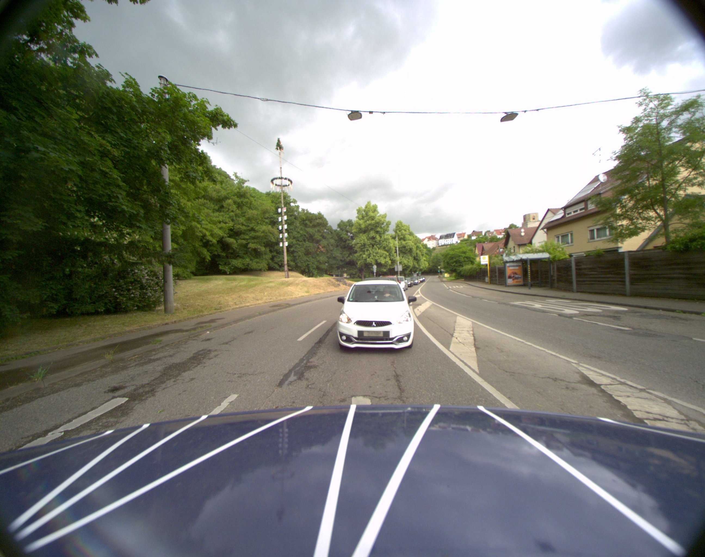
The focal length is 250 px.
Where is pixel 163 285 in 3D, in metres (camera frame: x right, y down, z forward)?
(-8.96, 0.19, 11.66)

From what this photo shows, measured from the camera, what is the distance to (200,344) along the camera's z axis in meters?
6.82

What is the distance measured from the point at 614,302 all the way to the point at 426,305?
777 centimetres

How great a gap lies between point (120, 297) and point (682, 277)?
70.8 ft

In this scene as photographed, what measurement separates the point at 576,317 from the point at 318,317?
9795 millimetres

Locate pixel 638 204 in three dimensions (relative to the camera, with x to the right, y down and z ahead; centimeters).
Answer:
(1292, -348, 1123)

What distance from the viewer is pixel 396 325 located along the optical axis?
483cm

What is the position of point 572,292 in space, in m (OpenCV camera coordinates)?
(13.11, 0.69, 14.84)

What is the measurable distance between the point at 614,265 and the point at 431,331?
11.5 metres

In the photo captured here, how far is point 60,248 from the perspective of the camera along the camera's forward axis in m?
6.40

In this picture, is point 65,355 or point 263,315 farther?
point 263,315

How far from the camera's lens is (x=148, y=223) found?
270 inches

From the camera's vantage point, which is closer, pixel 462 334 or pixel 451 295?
pixel 462 334

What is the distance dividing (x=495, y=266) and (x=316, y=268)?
41.7m

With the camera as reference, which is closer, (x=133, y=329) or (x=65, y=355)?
(x=65, y=355)

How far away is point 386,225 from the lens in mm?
44847

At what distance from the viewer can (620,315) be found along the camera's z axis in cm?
872

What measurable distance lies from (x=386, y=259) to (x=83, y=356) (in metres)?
39.9

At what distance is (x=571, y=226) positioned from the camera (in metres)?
27.1

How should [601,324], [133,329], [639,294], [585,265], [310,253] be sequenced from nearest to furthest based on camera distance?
1. [601,324]
2. [133,329]
3. [639,294]
4. [585,265]
5. [310,253]

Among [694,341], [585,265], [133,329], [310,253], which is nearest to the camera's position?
[694,341]

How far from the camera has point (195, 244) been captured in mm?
22024

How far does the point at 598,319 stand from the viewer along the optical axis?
27.2 ft
